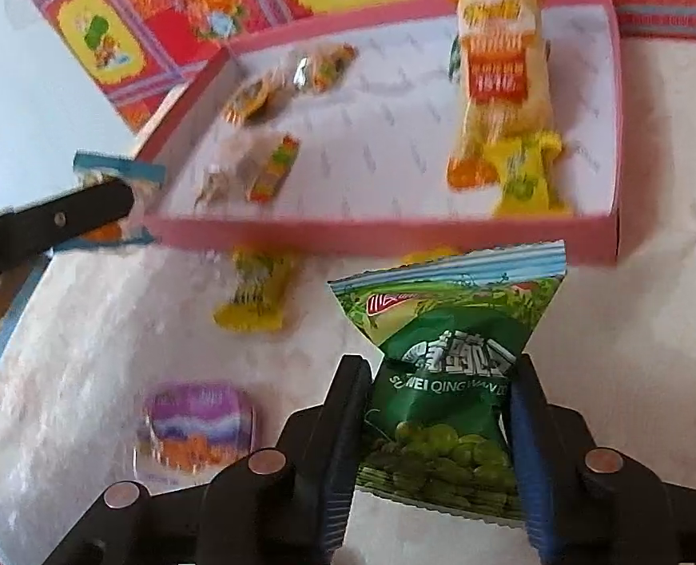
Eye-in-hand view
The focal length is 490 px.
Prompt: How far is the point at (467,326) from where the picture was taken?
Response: 109 mm

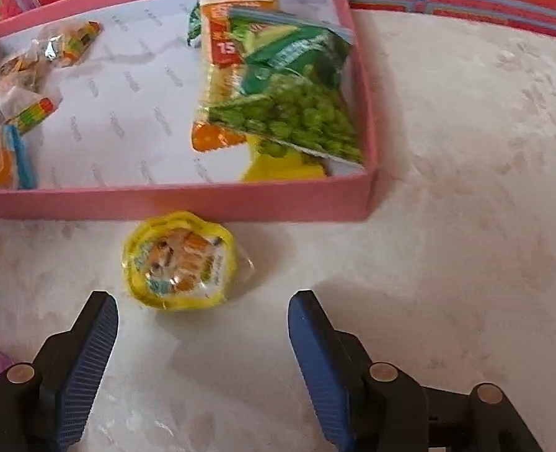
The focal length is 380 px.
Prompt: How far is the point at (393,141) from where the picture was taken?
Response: 167 mm

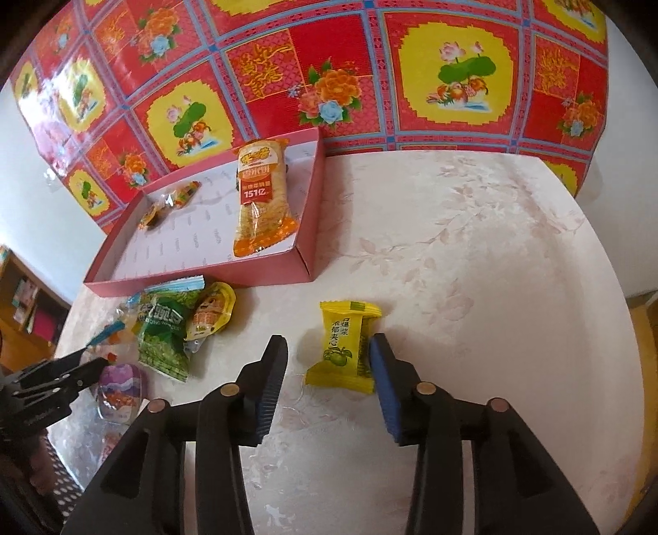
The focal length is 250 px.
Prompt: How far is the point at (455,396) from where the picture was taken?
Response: 102 mm

